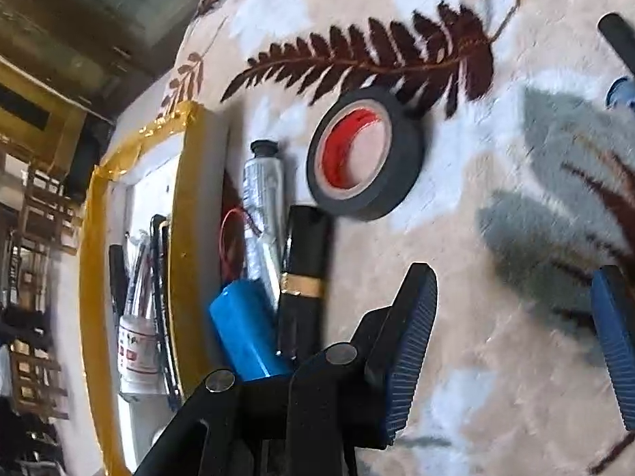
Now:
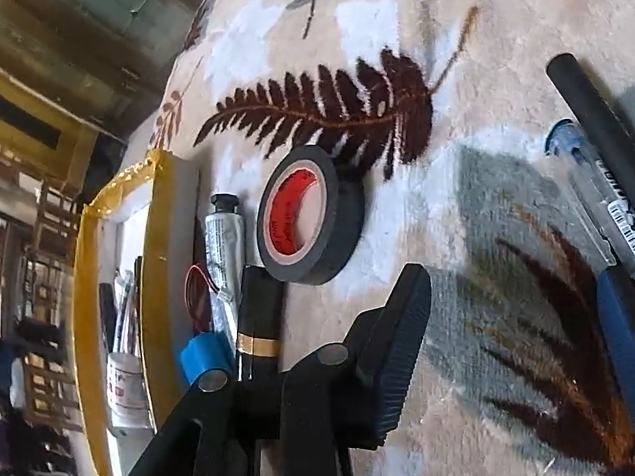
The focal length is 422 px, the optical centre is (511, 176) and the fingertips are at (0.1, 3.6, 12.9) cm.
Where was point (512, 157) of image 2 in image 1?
[572, 95]
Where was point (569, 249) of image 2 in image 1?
[629, 172]
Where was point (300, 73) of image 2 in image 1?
[348, 26]
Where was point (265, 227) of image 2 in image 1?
[318, 165]
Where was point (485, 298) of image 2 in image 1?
[553, 217]
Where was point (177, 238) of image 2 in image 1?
[206, 189]
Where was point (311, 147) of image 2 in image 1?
[369, 90]
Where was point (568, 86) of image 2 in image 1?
[617, 39]
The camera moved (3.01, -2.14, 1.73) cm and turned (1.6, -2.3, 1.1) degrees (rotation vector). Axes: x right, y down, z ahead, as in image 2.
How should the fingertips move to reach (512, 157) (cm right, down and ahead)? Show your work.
In image 1: (572, 95)
Lens distortion: small
Corrected for the turn = (572, 95) rotated by (-1.6, 2.3, -1.1) degrees = (588, 105)
Disparity in x = 588 - 512 = 76 px
Pixels from centre = 588 - 511 = 77 px
Depth = (focal length * move right - pixels from centre * move ahead) / disparity = (422 * 3.01 - 77 * 1.73) / 76 = (1270.22 - 133.21) / 76 = 1137.01 / 76 = 15.0 cm
Right of the camera = (x - centre x) * depth / focal length = (512 - 511) * 15.0 / 422 = 0.0 cm
Down from the camera = (y - centre y) * depth / focal length = (157 - 176) * 15.0 / 422 = -0.7 cm
From the fingertips = (right, down, depth) - fingertips = (0.0, -0.7, 15.0) - (0.1, 3.6, 12.9) = (-0.1, -4.3, 2.1) cm
Between the fingers? no
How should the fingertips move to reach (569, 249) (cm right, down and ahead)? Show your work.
In image 1: (629, 172)
Lens distortion: small
Corrected for the turn = (629, 172) rotated by (-1.6, 2.3, -1.1) degrees = (648, 181)
Disparity in x = 648 - 569 = 79 px
Pixels from centre = 648 - 511 = 137 px
Depth = (focal length * move right - pixels from centre * move ahead) / disparity = (422 * 3.01 - 137 * 1.73) / 79 = (1270.22 - 237.01) / 79 = 1033.21 / 79 = 13.1 cm
Right of the camera = (x - centre x) * depth / focal length = (569 - 511) * 13.1 / 422 = 1.8 cm
Down from the camera = (y - centre y) * depth / focal length = (249 - 176) * 13.1 / 422 = 2.3 cm
From the fingertips = (right, down, depth) - fingertips = (1.8, 2.3, 13.1) - (0.1, 3.6, 12.9) = (1.7, -1.3, 0.2) cm
Between the fingers? maybe
